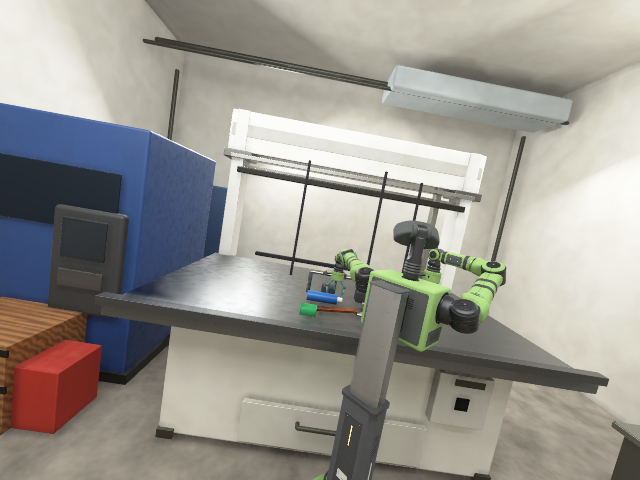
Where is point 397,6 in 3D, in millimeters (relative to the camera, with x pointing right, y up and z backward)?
(832, 2508, -3058)

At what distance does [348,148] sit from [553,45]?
8.896 feet

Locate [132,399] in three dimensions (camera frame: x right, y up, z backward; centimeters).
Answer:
(-130.6, -111.1, -198.3)

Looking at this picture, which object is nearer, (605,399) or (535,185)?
(605,399)

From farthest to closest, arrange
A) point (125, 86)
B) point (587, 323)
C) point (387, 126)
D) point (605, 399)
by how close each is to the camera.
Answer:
point (387, 126), point (125, 86), point (587, 323), point (605, 399)

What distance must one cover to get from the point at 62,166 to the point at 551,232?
542.8 centimetres

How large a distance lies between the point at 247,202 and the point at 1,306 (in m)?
3.58

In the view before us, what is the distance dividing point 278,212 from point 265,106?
187.0 centimetres

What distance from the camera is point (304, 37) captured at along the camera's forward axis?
3.92 meters

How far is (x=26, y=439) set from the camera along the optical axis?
5.152 feet

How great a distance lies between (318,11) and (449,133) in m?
3.04

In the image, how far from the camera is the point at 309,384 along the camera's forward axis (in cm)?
172.1

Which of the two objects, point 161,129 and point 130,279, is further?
point 161,129

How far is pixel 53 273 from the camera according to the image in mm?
1971

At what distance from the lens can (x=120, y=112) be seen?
143.60 inches

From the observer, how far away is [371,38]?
3683 millimetres

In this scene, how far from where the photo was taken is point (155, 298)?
5.115ft

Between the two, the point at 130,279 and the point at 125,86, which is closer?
the point at 130,279

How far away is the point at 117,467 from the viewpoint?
150.8cm

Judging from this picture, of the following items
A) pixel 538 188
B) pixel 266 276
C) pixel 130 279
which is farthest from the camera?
pixel 538 188

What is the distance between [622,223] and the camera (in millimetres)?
3111

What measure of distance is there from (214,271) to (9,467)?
1416 millimetres

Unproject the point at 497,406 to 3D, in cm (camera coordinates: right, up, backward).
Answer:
(109.6, -102.8, -175.8)
